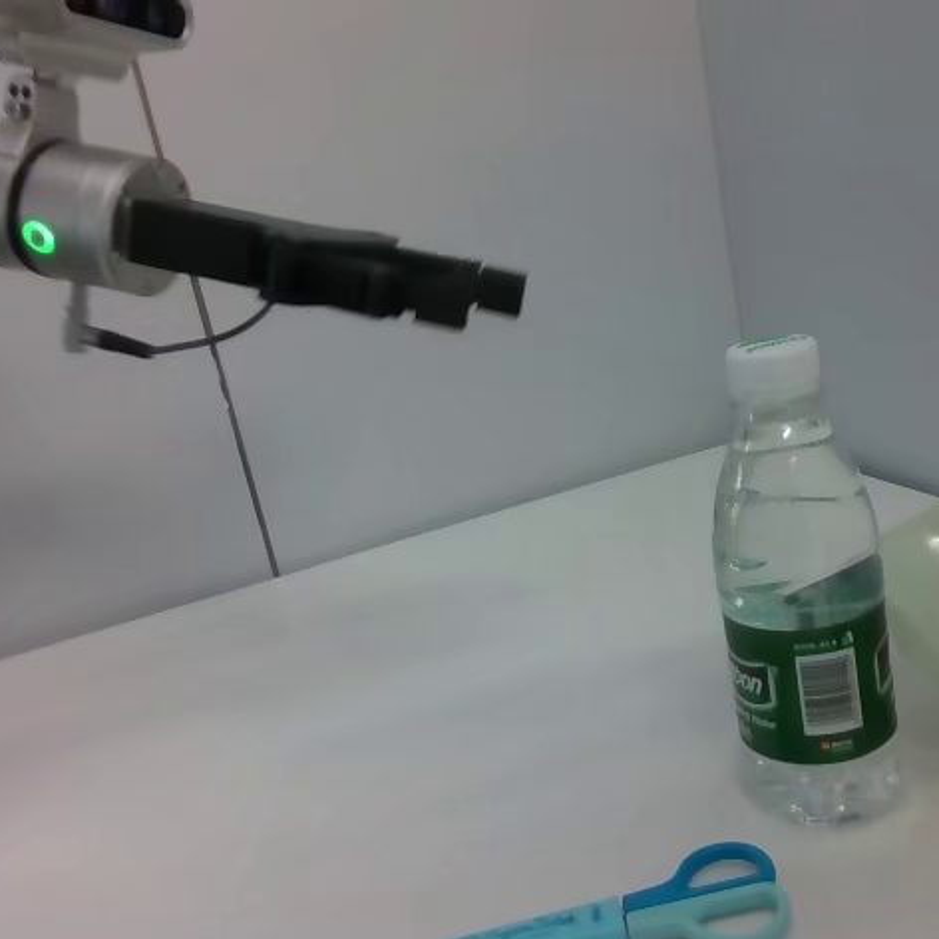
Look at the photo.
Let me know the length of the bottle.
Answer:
18.0 cm
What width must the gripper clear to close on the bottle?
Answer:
5.9 cm
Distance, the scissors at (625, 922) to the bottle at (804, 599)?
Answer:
12.5 cm
